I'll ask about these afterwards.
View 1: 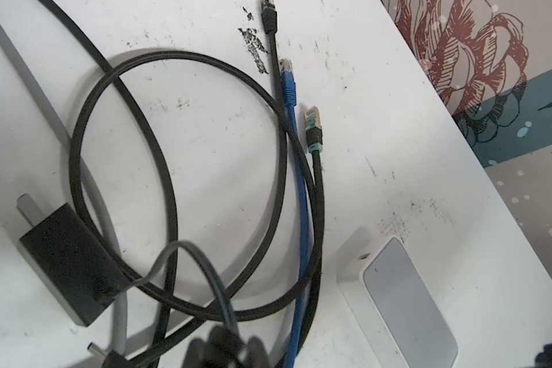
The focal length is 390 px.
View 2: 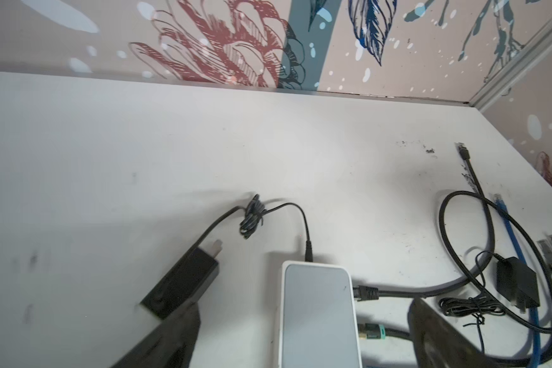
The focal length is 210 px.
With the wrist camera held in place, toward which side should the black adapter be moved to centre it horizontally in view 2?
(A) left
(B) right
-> A
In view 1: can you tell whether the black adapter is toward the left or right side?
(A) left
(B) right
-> A
